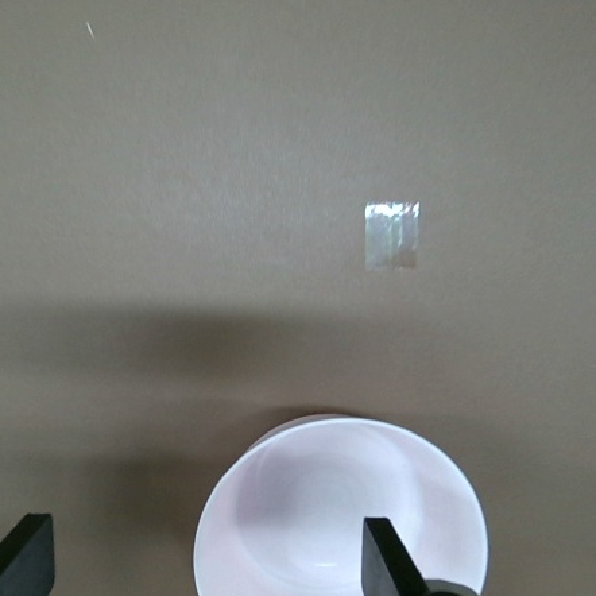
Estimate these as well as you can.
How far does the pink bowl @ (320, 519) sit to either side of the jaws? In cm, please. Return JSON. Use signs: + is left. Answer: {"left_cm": -4.8}
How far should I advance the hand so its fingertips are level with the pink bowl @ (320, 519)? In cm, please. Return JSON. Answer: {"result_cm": 8.6}
